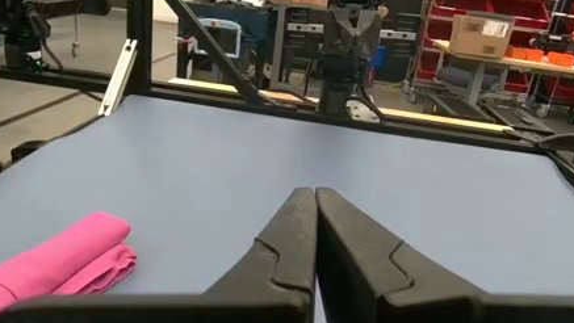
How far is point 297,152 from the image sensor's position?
1.972 feet

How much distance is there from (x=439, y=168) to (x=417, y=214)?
0.502 feet

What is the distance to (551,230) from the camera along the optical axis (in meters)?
0.496

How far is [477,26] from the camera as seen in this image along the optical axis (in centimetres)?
254.7

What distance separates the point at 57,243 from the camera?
0.317 m

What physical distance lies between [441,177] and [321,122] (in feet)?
0.737

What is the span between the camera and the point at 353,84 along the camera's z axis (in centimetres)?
73.5

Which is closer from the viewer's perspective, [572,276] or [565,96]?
[572,276]

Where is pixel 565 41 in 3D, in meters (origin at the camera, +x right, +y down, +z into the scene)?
(1.825, -0.789, 2.773)

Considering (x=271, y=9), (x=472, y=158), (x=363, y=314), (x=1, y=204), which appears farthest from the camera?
(x=271, y=9)

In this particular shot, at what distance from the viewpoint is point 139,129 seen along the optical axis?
609 mm

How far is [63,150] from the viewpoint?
520 mm

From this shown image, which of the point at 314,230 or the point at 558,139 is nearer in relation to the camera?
the point at 314,230

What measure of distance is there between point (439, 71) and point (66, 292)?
3.073m

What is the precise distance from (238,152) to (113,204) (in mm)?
191

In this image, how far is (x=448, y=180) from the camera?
0.581m

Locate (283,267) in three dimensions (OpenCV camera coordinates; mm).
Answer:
(-1, 16, 67)

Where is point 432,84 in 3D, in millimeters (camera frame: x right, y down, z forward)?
(1061, -563, 3100)

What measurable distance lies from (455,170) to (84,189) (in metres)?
0.485

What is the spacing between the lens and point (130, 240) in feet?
1.260

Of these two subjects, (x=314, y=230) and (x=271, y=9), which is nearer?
(x=314, y=230)

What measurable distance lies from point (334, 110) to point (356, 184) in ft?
0.754

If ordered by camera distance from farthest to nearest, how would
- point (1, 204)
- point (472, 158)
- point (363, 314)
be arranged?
point (472, 158) > point (1, 204) > point (363, 314)
